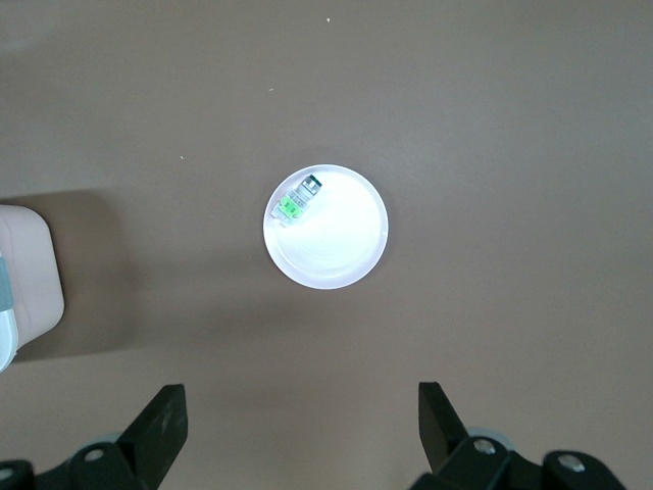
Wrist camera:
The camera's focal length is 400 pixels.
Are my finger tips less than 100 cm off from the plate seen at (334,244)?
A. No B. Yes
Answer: B.
